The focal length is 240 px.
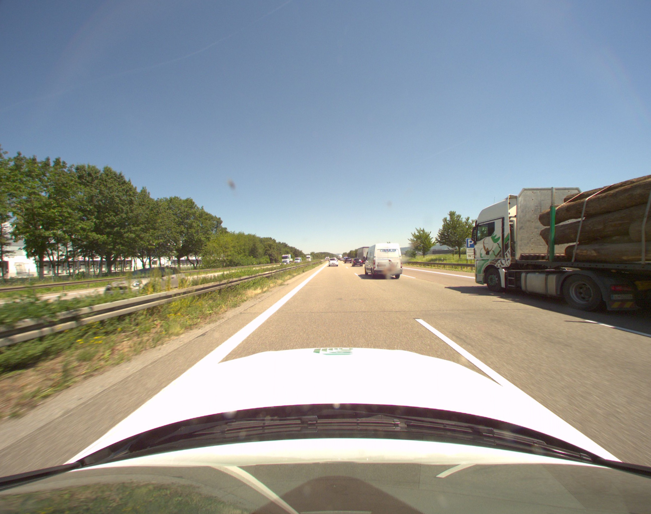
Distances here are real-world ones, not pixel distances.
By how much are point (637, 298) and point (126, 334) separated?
10.8m

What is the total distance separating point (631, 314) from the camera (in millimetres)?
5560

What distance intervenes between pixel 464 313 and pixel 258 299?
6873mm

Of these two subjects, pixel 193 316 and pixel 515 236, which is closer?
pixel 193 316

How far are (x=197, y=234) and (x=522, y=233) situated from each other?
6546 cm

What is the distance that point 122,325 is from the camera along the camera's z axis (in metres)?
4.93

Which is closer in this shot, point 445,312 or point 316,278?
point 445,312

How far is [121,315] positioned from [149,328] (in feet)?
2.31

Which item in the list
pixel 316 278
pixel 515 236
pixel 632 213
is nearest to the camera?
pixel 632 213

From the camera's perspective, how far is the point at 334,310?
270 inches

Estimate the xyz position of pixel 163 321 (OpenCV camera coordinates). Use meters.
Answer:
(-3.84, 1.50, 5.62)

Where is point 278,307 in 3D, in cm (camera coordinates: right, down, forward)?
(-154, 155, 732)

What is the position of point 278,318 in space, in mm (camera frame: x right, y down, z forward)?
(-1284, 1526, 6028)

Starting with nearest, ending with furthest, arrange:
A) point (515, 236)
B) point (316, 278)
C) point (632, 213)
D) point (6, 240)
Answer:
point (632, 213) → point (515, 236) → point (316, 278) → point (6, 240)

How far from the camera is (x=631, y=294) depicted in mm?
5556

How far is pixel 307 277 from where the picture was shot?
18463mm

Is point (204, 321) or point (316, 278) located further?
point (316, 278)

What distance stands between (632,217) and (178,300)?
11.5 metres

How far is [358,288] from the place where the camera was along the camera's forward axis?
11.4m

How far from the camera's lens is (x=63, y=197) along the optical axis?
35058 mm

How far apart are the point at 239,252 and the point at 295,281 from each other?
67063 millimetres

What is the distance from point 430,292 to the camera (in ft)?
32.9

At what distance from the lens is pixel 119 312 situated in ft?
16.2
